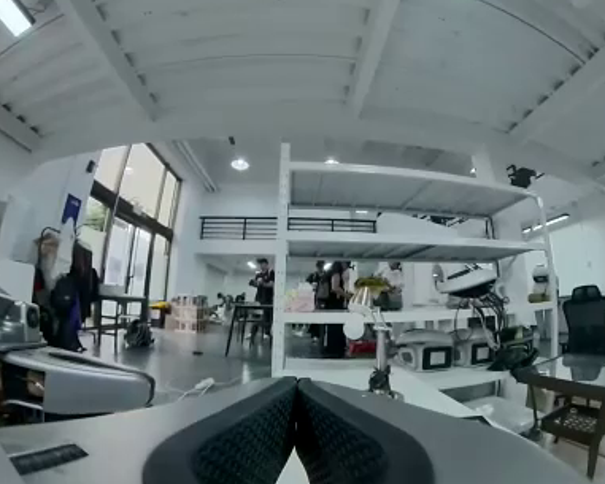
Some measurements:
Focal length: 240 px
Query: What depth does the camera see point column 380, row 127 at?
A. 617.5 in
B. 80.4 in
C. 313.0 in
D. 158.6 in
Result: B
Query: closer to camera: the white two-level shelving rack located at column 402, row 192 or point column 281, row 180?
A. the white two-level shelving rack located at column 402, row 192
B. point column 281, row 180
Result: B
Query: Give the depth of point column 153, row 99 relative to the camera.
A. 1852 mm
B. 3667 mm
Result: A
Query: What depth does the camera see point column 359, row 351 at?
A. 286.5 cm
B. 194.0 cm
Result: B
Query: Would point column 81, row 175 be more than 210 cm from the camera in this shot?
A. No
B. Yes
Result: B
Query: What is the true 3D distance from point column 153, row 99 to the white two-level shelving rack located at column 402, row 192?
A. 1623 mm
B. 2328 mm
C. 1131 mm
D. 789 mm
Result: B
